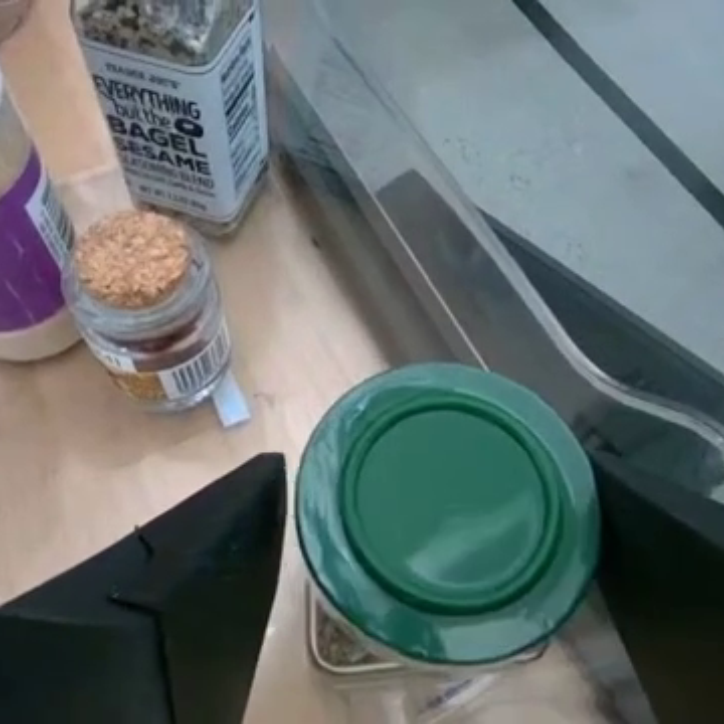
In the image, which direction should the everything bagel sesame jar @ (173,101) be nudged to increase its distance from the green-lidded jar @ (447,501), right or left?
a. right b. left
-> b
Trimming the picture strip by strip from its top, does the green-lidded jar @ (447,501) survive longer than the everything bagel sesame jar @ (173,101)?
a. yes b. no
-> a
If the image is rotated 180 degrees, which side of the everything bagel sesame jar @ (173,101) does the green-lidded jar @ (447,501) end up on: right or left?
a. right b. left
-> b
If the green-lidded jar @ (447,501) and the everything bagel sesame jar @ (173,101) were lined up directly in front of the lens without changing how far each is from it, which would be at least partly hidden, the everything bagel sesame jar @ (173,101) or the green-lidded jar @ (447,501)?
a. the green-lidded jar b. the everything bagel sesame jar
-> b
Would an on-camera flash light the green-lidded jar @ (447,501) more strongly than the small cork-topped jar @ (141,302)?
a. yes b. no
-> a
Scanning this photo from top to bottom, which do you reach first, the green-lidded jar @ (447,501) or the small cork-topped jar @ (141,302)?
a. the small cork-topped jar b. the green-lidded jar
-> a
